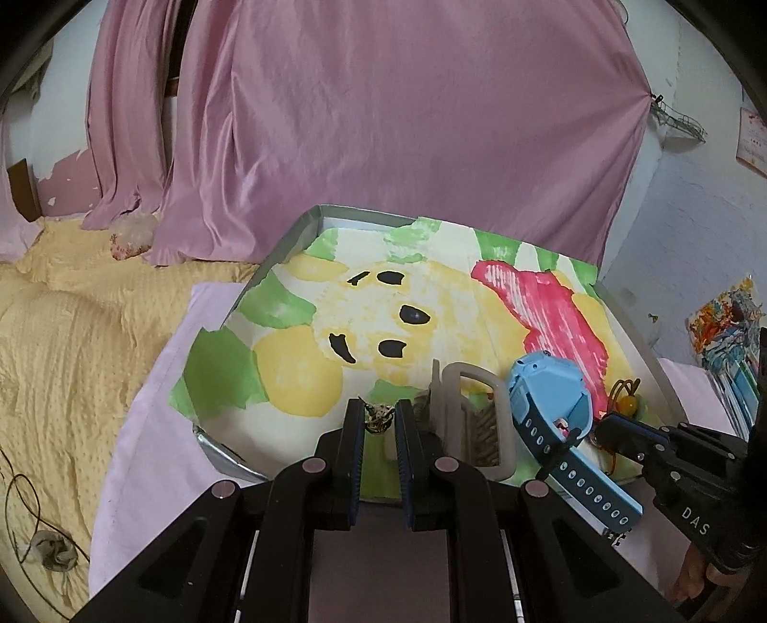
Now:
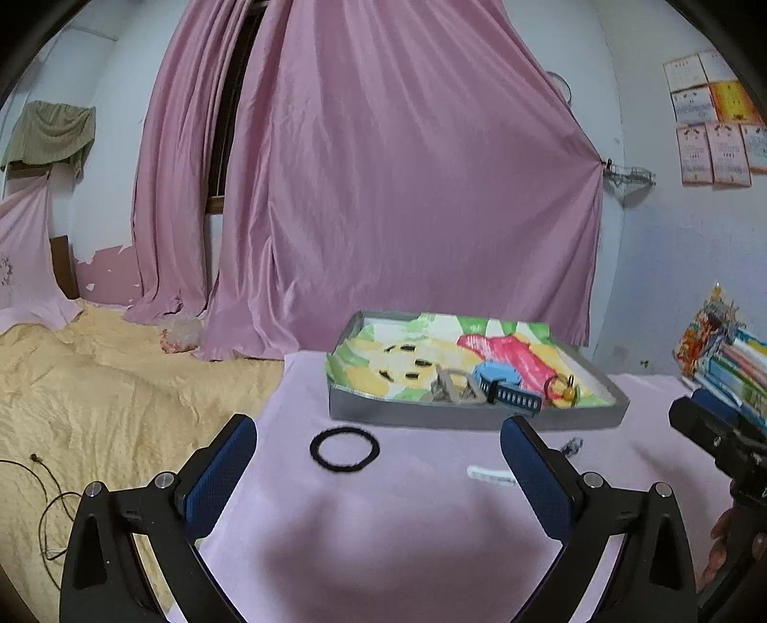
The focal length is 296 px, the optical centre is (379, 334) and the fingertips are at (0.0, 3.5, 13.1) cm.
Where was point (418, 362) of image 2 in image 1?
[406, 312]
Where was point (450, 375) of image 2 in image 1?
[461, 378]
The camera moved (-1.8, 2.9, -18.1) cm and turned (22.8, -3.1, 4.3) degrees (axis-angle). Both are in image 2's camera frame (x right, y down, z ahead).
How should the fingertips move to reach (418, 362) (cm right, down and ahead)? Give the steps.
In image 1: (406, 312)
Lens distortion: small
With the camera's turn undone = (406, 312) rotated by (-22.8, 3.1, -4.3) degrees = (427, 431)
Shift in y = 431 - 362 = 69 px
Pixels from centre = 431 - 334 = 97 px
Depth = (focal length · move down - pixels from centre · move ahead) / shift = (296 · 2.9 - 97 · (-18.1)) / 69 = (858.4 - (-1755.7)) / 69 = 2614.1 / 69 = 37.9 cm
Right of the camera = (x - centre x) · depth / focal length = (418 - 379) · 37.9 / 296 = 5.0 cm
Down from the camera = (y - centre y) · depth / focal length = (362 - 334) · 37.9 / 296 = 3.6 cm
From the fingertips = (right, down, depth) - fingertips = (5.0, 3.6, 37.9) - (0.0, 3.5, 13.1) = (5.0, 0.1, 24.8) cm
Between the fingers? no
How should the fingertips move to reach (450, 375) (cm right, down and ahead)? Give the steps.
In image 1: (461, 378)
Lens distortion: small
With the camera's turn undone = (461, 378) rotated by (-22.8, 3.1, -4.3) degrees = (501, 507)
Shift in y = 507 - 375 = 132 px
Pixels from centre = 507 - 334 = 173 px
Depth = (focal length · move down - pixels from centre · move ahead) / shift = (296 · 2.9 - 173 · (-18.1)) / 132 = (858.4 - (-3131.3)) / 132 = 3989.7 / 132 = 30.2 cm
Right of the camera ≈ 7.5 cm
Down from the camera ≈ 4.4 cm
From the fingertips = (right, down, depth) - fingertips = (7.5, 4.4, 30.2) - (0.0, 3.5, 13.1) = (7.5, 0.9, 17.1) cm
Between the fingers? no
